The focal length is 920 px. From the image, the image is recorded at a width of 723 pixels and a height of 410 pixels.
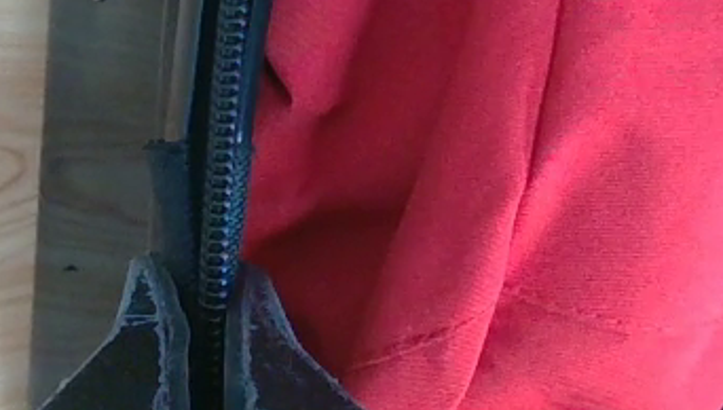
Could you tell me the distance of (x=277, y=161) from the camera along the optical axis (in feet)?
0.469

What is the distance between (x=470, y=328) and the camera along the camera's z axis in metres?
0.133

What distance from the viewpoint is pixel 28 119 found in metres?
0.223

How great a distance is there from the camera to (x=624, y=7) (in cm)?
13.7

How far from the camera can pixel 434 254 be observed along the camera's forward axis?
0.133 metres

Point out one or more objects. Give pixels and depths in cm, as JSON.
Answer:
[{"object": "red garment", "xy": [573, 15], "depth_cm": 13.6}]

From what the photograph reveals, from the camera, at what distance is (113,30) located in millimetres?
237

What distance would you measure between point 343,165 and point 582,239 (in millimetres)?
37

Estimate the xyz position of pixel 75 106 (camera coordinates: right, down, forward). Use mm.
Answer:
(-75, -26, 231)

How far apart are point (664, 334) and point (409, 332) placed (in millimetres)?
40

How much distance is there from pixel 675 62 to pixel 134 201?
0.152 metres

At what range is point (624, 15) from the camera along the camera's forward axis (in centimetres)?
13.7

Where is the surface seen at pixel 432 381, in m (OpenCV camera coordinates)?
(0.009, 0.025, 0.133)

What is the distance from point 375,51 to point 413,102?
10mm

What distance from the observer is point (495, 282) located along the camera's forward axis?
134 mm
